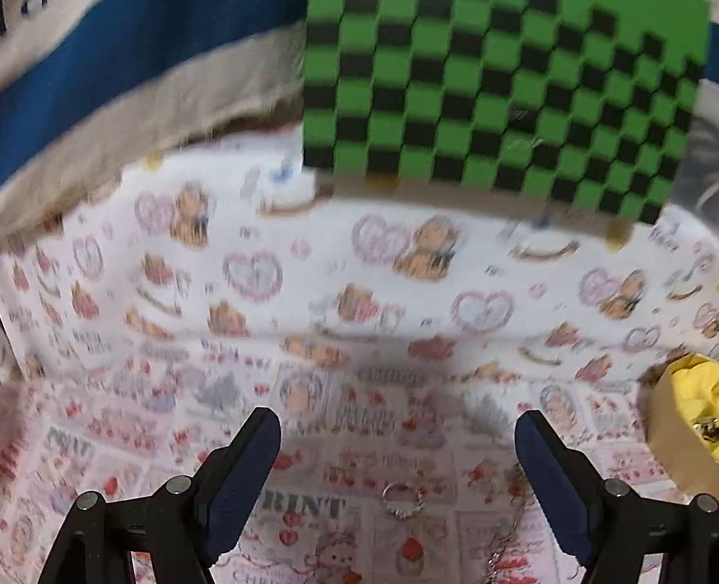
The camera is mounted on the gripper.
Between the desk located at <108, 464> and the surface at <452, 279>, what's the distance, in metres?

0.238 m

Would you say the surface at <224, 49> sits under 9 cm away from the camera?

no

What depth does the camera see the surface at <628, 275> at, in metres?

0.170 m

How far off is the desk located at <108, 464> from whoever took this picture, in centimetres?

16.1 cm

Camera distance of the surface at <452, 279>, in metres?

0.186 m

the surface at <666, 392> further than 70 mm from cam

yes

